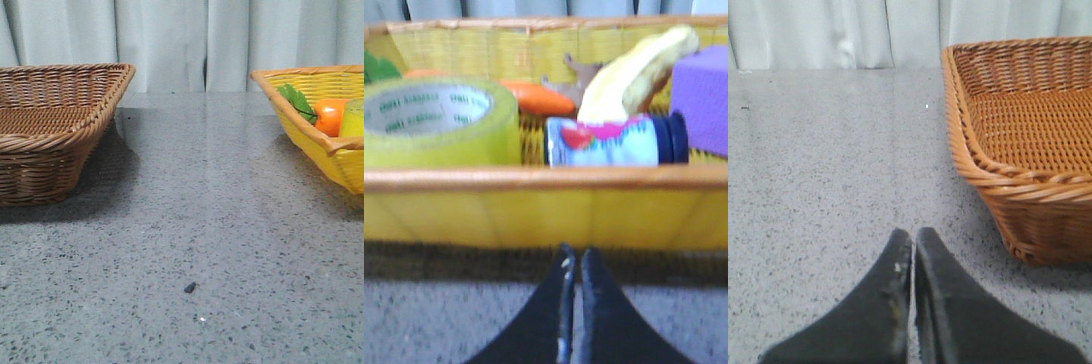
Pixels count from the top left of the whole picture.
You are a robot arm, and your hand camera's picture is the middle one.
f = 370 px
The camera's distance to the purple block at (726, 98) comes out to 25.1 centimeters.
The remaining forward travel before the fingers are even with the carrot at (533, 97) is 20.8 centimeters.
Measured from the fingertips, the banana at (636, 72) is 20.9 centimeters away.
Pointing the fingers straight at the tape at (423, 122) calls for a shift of 10.6 centimeters left and 1.2 centimeters up.
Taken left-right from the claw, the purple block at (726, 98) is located 10.4 centimeters right.
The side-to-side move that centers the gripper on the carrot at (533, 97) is 3.1 centimeters left.
